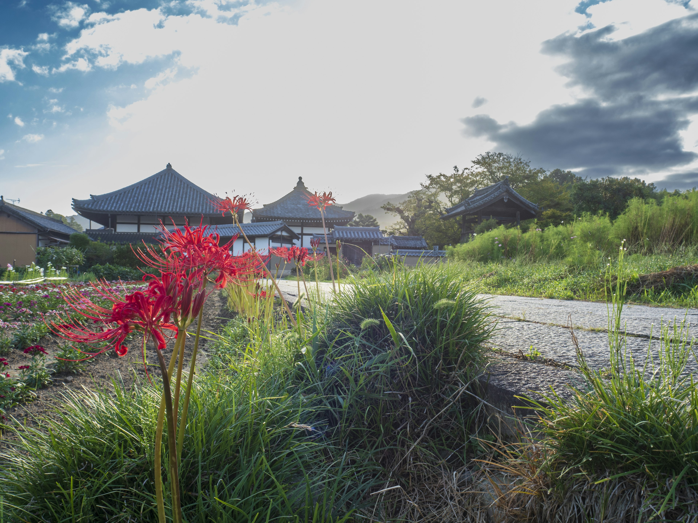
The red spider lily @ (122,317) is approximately 18.1 centimeters in width.
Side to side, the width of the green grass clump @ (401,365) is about 55.8 centimeters.
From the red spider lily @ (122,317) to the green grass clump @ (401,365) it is 76.7 centimeters.
